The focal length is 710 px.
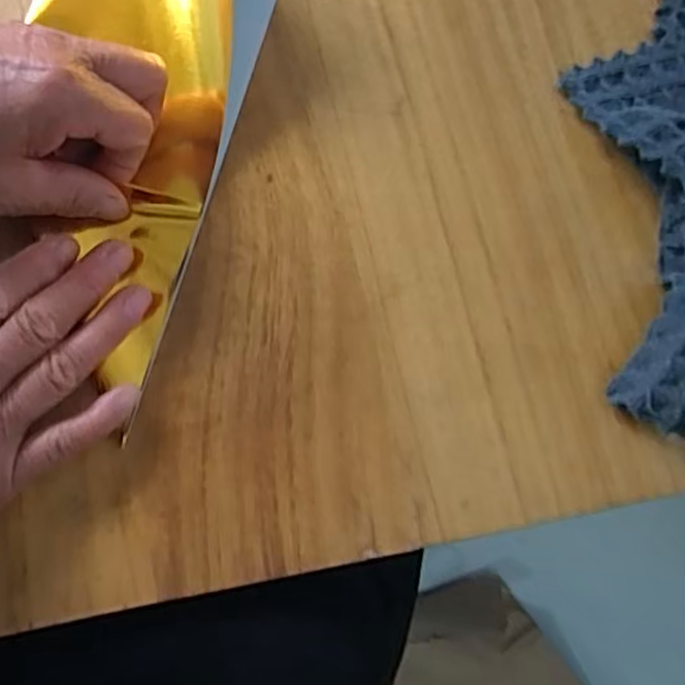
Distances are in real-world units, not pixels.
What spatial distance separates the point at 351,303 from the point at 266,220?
0.169 ft

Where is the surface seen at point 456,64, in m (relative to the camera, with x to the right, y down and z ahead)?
(0.052, -0.131, 0.324)

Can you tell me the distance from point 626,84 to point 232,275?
0.198 metres

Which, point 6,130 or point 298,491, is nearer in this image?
point 6,130

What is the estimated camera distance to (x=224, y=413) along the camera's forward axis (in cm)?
29.3

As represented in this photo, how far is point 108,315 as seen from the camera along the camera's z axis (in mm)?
271

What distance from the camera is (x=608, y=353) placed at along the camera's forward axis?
316 mm

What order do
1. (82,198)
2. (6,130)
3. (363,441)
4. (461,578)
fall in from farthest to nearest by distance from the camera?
1. (461,578)
2. (363,441)
3. (82,198)
4. (6,130)

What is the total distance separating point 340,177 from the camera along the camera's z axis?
0.310 metres

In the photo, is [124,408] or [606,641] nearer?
[124,408]

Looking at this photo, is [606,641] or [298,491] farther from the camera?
[606,641]

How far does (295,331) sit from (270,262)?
0.103 ft

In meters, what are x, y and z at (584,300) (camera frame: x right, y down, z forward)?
(0.101, -0.020, 0.319)

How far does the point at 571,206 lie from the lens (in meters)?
0.323

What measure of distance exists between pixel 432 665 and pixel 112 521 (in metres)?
0.542

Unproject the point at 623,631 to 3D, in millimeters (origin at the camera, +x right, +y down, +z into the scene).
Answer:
(258, 265, 762)

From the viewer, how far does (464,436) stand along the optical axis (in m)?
0.304

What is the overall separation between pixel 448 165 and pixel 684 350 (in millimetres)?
118

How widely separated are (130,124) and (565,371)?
20.4 cm

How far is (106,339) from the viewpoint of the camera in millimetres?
270

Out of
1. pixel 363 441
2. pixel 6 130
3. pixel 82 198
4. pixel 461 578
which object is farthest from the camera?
pixel 461 578

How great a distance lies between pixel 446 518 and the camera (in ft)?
0.978

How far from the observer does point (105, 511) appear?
0.925 feet
